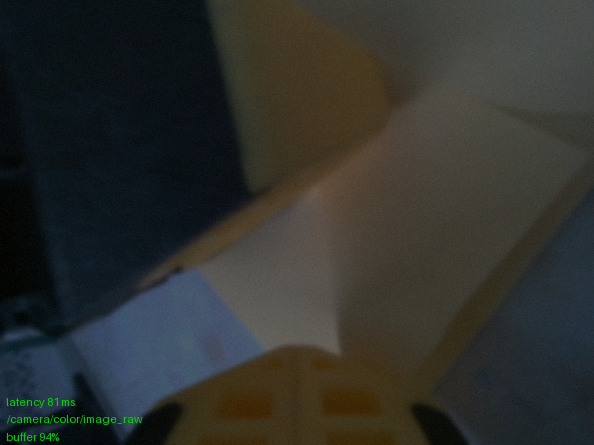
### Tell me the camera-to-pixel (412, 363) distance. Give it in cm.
9.1 cm

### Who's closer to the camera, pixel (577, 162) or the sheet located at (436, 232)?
pixel (577, 162)

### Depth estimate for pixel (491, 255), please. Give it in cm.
7.4 cm

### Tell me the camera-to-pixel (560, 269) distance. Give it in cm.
6.5 cm

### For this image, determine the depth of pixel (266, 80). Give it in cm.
4.1 cm

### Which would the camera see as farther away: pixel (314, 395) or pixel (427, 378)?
pixel (427, 378)

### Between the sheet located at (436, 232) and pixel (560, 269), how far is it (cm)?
2.4 cm

